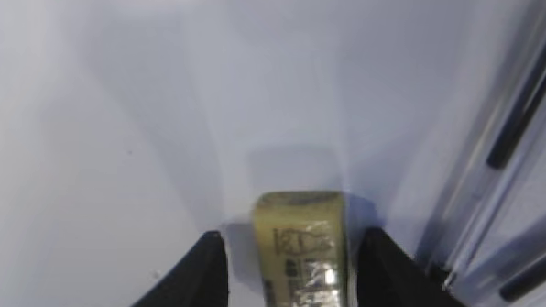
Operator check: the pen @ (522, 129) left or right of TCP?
right
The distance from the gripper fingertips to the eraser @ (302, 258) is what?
1.0 cm
